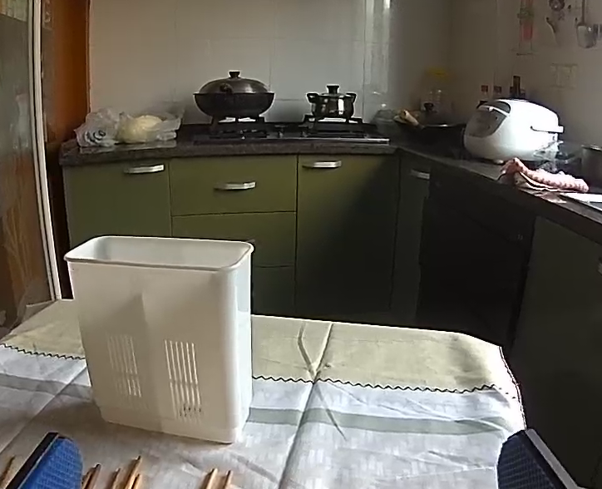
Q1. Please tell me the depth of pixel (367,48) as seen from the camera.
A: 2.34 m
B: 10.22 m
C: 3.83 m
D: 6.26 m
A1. A: 2.34 m

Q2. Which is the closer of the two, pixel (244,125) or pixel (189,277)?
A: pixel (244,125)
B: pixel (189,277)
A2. B: pixel (189,277)

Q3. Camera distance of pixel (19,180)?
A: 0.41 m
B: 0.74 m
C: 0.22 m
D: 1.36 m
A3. D: 1.36 m

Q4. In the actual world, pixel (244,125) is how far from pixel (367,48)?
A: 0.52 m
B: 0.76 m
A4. B: 0.76 m

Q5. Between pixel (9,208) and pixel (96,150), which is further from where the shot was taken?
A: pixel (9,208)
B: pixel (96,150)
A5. B: pixel (96,150)

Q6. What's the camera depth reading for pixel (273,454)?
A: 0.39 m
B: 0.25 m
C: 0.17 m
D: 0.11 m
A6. A: 0.39 m

